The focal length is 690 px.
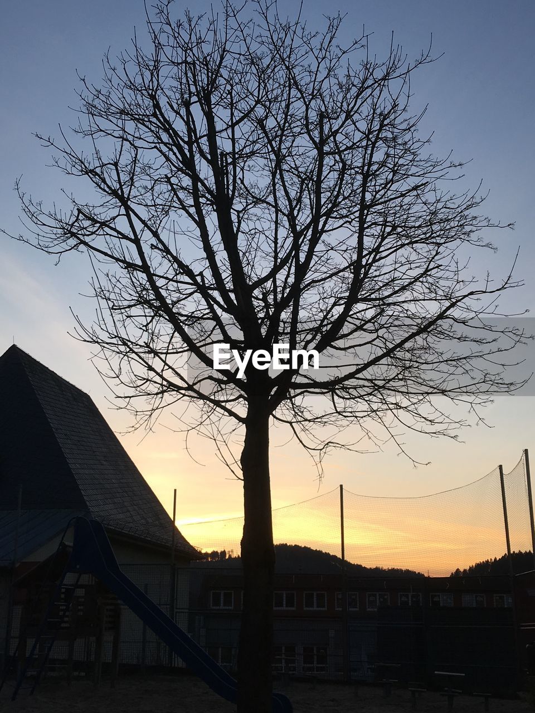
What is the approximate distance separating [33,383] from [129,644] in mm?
8701

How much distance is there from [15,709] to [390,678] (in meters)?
6.86

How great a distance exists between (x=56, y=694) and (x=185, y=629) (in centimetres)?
531

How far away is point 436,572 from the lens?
12.3 metres

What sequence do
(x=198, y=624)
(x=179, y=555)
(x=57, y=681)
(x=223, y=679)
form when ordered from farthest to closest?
(x=179, y=555) → (x=198, y=624) → (x=57, y=681) → (x=223, y=679)

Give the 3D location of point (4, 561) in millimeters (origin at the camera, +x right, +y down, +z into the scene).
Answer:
(-5992, 4671, 15758)

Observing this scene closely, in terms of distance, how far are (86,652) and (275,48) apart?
39.5ft

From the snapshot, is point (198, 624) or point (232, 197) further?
point (198, 624)

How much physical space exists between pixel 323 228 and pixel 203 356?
1.98m

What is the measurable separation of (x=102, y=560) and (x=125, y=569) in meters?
6.80

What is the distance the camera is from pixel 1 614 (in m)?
15.0

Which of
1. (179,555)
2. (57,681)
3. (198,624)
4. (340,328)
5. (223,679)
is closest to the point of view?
(340,328)

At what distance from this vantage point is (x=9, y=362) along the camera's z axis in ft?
74.8

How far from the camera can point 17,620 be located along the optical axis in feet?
49.9

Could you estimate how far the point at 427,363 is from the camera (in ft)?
25.8

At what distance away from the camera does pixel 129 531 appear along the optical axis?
1958 cm

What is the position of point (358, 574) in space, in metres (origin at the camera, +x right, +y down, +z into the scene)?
(1.69, 4.08, 12.92)

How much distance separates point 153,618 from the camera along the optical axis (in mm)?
9938

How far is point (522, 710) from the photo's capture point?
9.73 metres

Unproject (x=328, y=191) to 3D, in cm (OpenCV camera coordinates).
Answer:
(71, -192, 804)

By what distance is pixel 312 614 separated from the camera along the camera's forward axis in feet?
102

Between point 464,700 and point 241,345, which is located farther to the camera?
point 464,700

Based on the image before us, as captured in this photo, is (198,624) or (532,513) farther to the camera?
(198,624)
